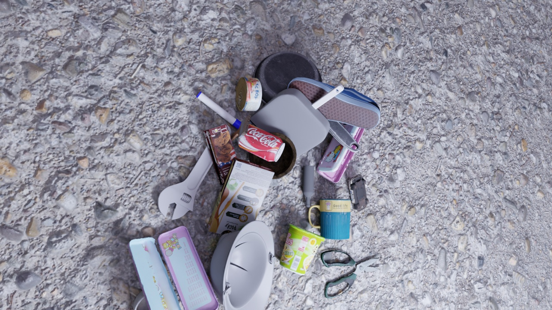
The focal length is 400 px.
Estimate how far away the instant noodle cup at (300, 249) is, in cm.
102.1
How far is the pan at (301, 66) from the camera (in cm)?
104.2
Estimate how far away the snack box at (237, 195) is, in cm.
96.6
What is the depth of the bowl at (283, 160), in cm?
102.6
